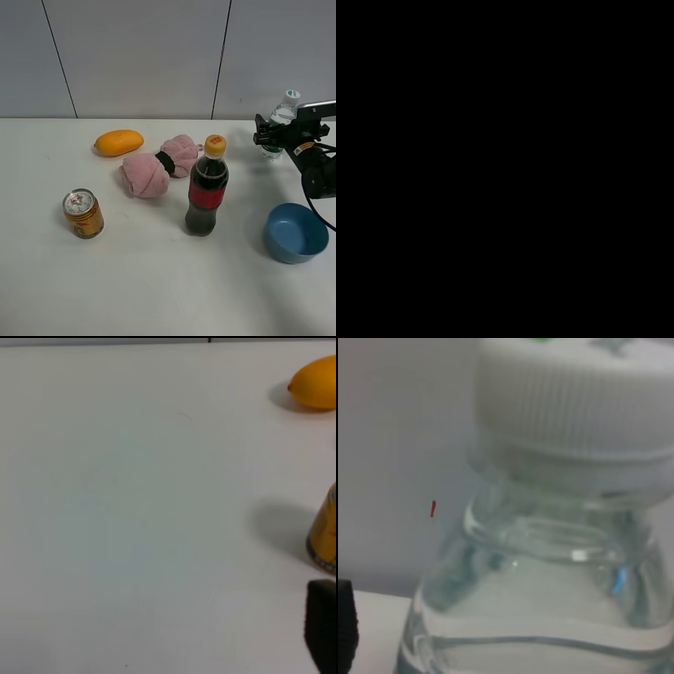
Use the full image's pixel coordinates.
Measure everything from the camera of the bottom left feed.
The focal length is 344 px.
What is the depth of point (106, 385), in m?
0.60
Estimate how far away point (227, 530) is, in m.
0.40
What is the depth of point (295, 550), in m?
0.38
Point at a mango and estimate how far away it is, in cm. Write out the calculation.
Position in the image: (325, 381)
Opposite edges: (322, 358), (322, 410)
Apparent size = 410 − 358 = 52 px
Physical size ≈ 7.5 cm
Depth = focal length × physical size ÷ apparent size = 344 × 7.5 ÷ 52 = 49.6 cm
